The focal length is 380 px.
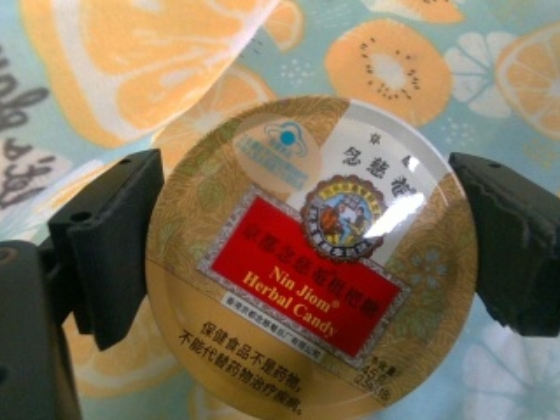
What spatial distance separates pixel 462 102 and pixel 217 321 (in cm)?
12.2

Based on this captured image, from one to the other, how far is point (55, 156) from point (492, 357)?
0.151 meters

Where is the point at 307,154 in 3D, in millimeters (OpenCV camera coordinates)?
(5, -10, 69)

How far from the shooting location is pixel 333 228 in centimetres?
7.0

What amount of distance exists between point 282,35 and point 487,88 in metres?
0.081

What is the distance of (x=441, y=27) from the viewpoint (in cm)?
15.2

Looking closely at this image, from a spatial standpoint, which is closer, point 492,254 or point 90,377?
point 492,254

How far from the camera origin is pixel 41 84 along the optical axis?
0.442 ft

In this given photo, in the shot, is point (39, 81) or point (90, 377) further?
point (39, 81)

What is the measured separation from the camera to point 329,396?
0.072m

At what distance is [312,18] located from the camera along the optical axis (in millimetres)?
154

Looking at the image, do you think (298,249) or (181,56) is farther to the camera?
(181,56)

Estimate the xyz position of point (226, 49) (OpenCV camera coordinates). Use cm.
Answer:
(-2.1, -6.3, 14.9)

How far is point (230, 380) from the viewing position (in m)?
0.071

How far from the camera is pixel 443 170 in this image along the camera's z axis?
0.233ft

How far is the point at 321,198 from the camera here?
2.75 inches

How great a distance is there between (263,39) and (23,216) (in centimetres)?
10.7

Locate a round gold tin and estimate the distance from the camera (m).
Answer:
(310,263), 0.070 m
